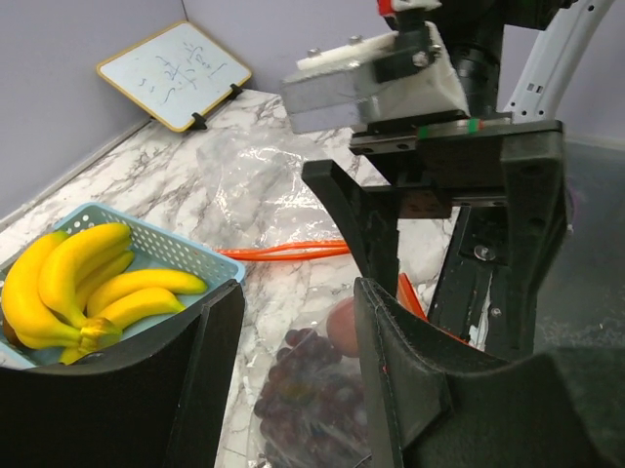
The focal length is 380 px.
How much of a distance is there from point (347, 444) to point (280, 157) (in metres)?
0.552

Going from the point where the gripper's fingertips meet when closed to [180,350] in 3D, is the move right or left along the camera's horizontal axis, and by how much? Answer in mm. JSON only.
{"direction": "left", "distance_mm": 21}

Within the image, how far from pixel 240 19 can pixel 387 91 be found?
890 millimetres

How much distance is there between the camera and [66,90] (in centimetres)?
72.6

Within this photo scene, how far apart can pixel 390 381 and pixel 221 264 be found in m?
0.423

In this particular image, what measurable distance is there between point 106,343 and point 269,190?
0.356 metres

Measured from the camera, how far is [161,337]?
8.7cm

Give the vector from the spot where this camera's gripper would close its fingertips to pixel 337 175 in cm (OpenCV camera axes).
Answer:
(1.9, -5.3, 6.0)

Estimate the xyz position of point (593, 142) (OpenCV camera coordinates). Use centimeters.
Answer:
(52.4, -18.3, 71.5)

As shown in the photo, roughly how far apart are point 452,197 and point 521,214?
0.062 m

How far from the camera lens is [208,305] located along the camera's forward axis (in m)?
0.110

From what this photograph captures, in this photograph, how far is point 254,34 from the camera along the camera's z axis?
2.942 ft

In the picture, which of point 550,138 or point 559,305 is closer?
point 550,138

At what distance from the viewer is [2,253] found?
61.3 centimetres

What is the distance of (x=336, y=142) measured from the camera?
77.0 centimetres

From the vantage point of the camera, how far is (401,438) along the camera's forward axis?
0.071m

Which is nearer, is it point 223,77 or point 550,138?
point 550,138

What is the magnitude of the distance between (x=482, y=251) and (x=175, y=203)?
20.06 inches

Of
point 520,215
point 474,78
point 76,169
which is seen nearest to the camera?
point 520,215

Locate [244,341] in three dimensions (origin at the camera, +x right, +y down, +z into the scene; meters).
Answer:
(-0.090, 0.130, 0.483)

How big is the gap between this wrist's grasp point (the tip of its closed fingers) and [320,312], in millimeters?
364

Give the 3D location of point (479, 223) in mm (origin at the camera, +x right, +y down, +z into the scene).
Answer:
(250, -24, 582)

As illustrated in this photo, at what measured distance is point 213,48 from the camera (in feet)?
3.064

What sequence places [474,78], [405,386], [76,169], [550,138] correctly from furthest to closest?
1. [76,169]
2. [474,78]
3. [550,138]
4. [405,386]

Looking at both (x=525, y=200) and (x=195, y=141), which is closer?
(x=525, y=200)

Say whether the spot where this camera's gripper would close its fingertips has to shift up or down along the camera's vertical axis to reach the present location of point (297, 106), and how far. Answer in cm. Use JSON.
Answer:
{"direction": "up", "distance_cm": 7.2}

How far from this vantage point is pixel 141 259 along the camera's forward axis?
57.6 cm
